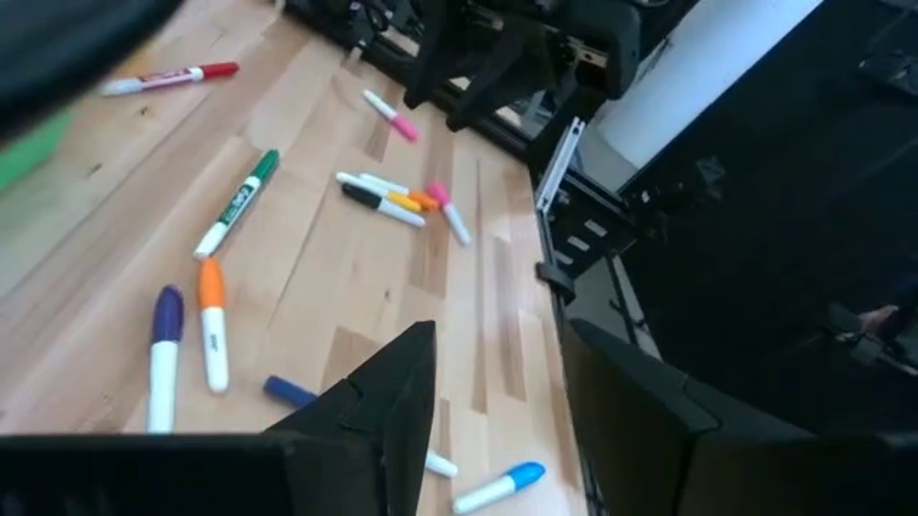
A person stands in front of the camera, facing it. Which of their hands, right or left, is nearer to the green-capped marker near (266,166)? Right
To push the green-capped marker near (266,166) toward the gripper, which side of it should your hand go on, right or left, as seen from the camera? Left
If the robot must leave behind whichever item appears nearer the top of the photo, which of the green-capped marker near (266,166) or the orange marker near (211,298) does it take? The orange marker
